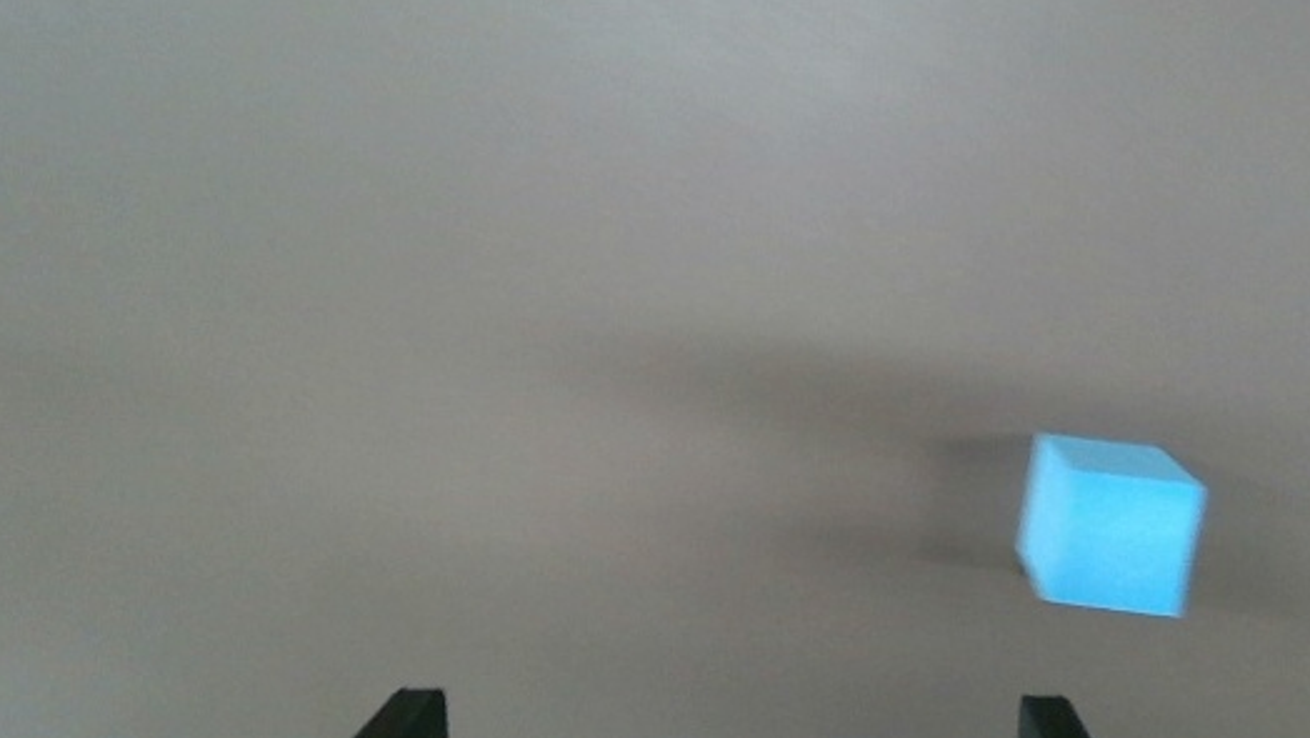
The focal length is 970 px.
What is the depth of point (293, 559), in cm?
48.8
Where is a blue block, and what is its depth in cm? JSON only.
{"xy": [1108, 524], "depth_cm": 40.3}
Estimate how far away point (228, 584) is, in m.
0.491
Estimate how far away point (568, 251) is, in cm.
45.7
